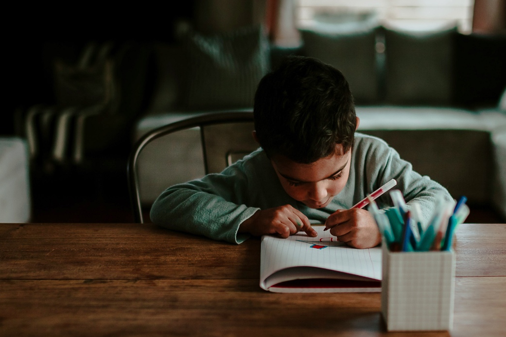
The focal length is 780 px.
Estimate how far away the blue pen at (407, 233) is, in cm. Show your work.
Opposite edges: (407, 210), (407, 252)
Actual size across the view ~ 4.3 cm
Size in pixels = 252 - 210 = 42 px
Distance from the camera = focal length * actual size / size in pixels = 780 * 4.3 / 42 = 79.9 cm
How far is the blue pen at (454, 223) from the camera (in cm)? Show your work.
Opposite edges: (465, 196), (441, 250)
Actual size across the view ~ 6.3 cm
Size in pixels = sqrt((465 - 441)**2 + (250 - 196)**2) = 59 px
Distance from the camera = focal length * actual size / size in pixels = 780 * 6.3 / 59 = 83.3 cm
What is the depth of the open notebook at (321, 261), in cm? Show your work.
Opposite edges: (260, 259), (381, 259)
Actual size across the view ~ 14.9 cm
Size in pixels = 381 - 260 = 121 px
Distance from the camera = focal length * actual size / size in pixels = 780 * 14.9 / 121 = 96.0 cm
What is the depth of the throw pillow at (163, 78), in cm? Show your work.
Opposite edges: (170, 43), (163, 112)
Actual size across the view ~ 36.7 cm
Size in pixels = sqrt((170 - 163)**2 + (112 - 43)**2) = 69 px
Distance from the camera = focal length * actual size / size in pixels = 780 * 36.7 / 69 = 414.9 cm
